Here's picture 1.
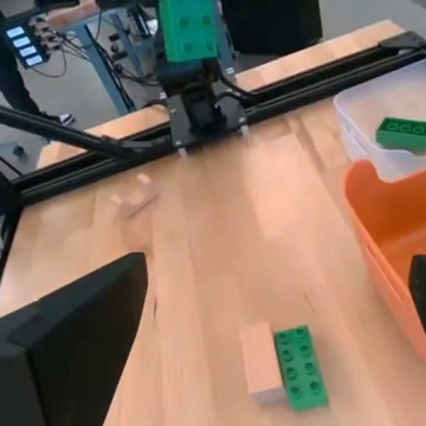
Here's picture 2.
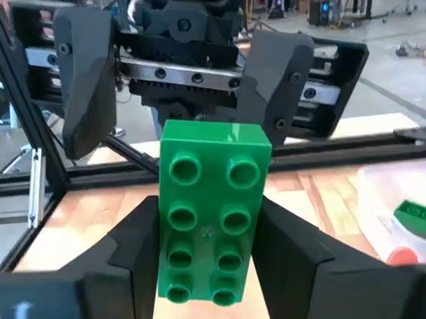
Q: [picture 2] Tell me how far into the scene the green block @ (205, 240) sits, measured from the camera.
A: About 9.0 centimetres.
